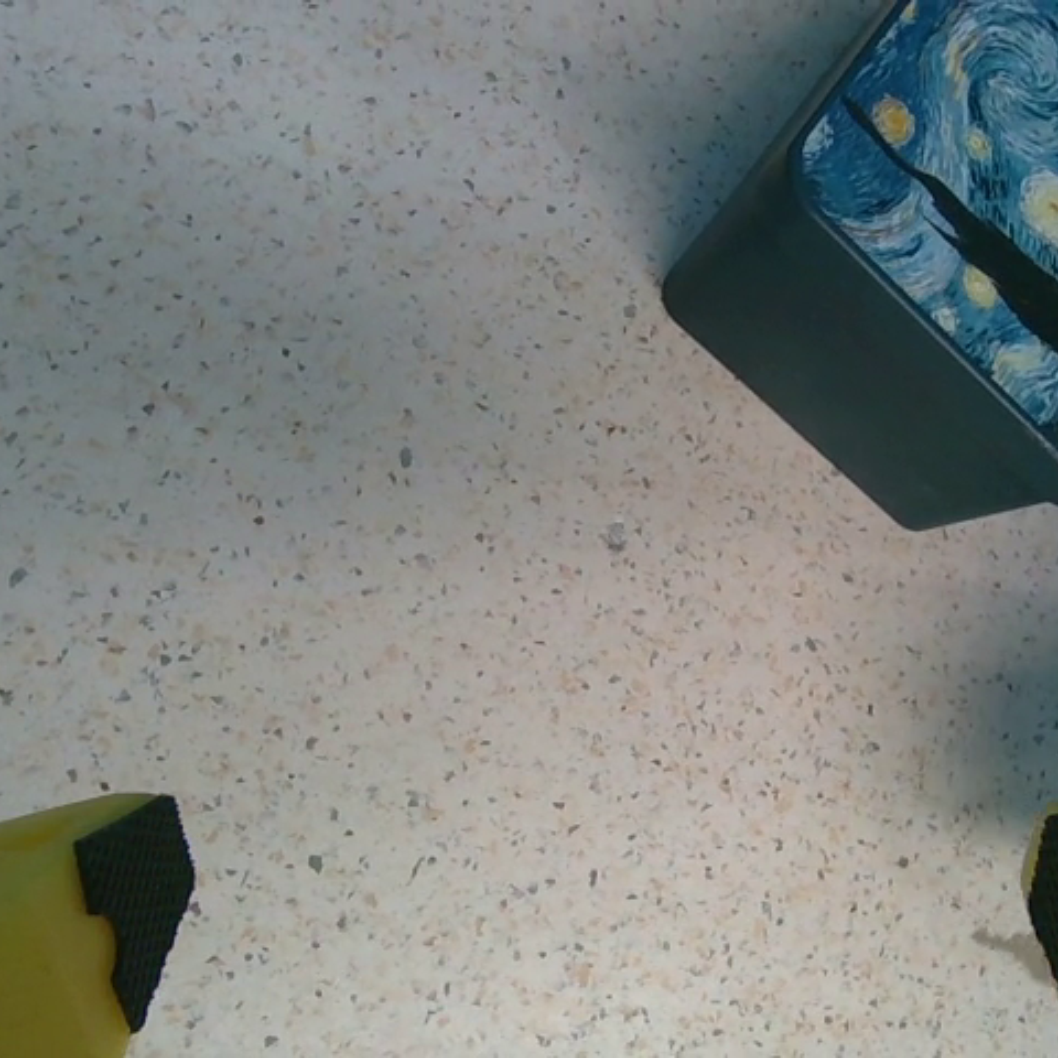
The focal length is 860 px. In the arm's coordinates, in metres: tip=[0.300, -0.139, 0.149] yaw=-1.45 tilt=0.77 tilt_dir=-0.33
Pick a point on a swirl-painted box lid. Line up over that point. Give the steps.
Swirl-painted box lid: pixel (1045, 166)
Going straight down, the gripper lands at: (392, 762)
Error right in the picture ≈ 0.155 m
Error up in the picture ≈ 0.159 m
Picture right, in the arm's axes = (cos(yaw), sin(yaw)) = (cos(-1.45), sin(-1.45)) = (0.121, -0.993)
Picture up, in the arm's axes = (-sin(yaw), cos(yaw)) = (0.993, 0.121)
Move = error right × picture right + error up × picture up = 0.155 × (0.121, -0.993) + 0.159 × (0.993, 0.121) = (0.177, -0.135) m
Goal = tip + move = (0.300, -0.139) + (0.177, -0.135) = (0.477, -0.274) m
Length of the move = √(0.177² + (-0.135)²) = 0.223 m
Lined up to begin with (within 0.02 m)? 0.223 ≥ 0.02, so no
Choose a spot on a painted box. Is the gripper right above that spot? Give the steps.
Painted box: pixel (964, 274)
Going straight down, the gripper lands at: (392, 762)
Error right in the picture ≈ 0.123 m
Error up in the picture ≈ 0.121 m
Picture right, in the arm's axes = (cos(yaw), sin(yaw)) = (cos(-1.45), sin(-1.45)) = (0.121, -0.993)
Picture up, in the arm's axes = (-sin(yaw), cos(yaw)) = (0.993, 0.121)
Move = error right × picture right + error up × picture up = 0.123 × (0.121, -0.993) + 0.121 × (0.993, 0.121) = (0.135, -0.107) m
Goal = tip + move = (0.300, -0.139) + (0.135, -0.107) = (0.435, -0.246) m
Length of the move = √(0.135² + (-0.107)²) = 0.172 m
Lined up (within 0.02 m)? 0.172 ≥ 0.02, so no
